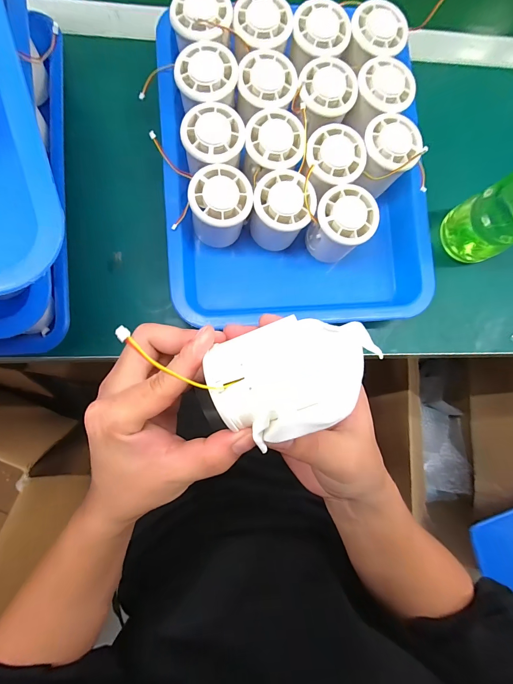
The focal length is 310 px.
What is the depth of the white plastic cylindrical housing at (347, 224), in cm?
31.2
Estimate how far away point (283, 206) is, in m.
0.28
